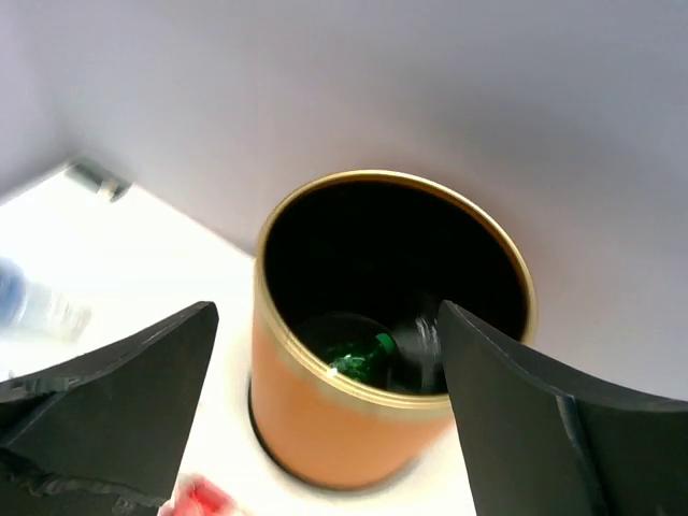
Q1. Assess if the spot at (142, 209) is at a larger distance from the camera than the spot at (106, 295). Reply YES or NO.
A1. YES.

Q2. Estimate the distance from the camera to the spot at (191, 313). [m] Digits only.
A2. 0.128

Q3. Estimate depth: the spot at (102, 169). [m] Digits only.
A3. 0.678

